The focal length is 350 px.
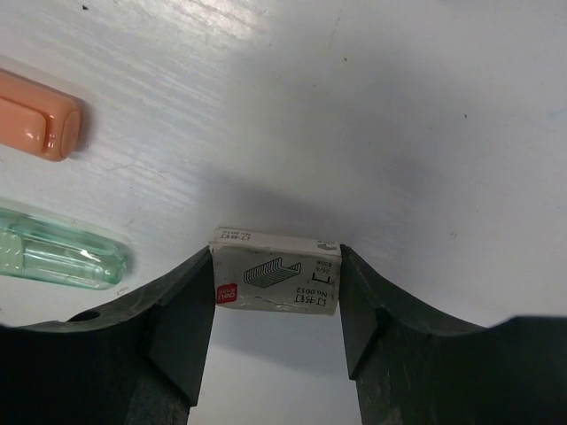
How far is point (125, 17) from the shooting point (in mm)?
115

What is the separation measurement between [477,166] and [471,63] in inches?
1.58

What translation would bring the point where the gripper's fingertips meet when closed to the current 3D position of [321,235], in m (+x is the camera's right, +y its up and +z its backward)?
(0.019, 0.008, -0.001)

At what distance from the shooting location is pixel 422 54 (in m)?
0.12

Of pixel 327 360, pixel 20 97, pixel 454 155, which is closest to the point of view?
pixel 20 97

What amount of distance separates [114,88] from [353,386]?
0.18 meters

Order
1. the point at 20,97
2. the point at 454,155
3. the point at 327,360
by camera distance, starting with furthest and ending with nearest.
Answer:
the point at 327,360 → the point at 454,155 → the point at 20,97

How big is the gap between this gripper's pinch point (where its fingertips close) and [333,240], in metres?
0.03

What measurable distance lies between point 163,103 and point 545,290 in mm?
192

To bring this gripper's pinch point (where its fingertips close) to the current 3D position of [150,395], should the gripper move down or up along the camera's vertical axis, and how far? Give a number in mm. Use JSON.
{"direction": "down", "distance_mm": 23}

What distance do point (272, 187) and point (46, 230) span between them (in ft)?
0.30

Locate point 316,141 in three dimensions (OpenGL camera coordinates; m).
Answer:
(0.010, 0.026, -0.134)

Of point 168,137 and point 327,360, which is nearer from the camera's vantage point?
point 168,137

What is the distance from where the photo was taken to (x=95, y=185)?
0.449ft

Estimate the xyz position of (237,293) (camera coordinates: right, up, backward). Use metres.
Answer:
(-0.022, -0.034, -0.141)

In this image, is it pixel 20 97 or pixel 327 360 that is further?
pixel 327 360

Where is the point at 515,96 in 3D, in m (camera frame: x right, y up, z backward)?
(0.085, 0.043, -0.131)

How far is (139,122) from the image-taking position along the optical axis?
12.9 cm

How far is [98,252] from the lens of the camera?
0.14m

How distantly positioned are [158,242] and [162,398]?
7.5 cm

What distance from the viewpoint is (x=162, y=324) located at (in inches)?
3.28

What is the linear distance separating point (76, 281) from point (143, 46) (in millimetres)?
96

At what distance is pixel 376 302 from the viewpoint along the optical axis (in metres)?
0.09

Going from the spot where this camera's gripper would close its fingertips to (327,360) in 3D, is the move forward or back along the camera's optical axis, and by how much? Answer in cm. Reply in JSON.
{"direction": "forward", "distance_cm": 3.0}

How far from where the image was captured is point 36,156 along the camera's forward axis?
119mm

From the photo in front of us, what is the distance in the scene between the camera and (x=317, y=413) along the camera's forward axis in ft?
0.64

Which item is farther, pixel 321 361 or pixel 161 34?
pixel 321 361
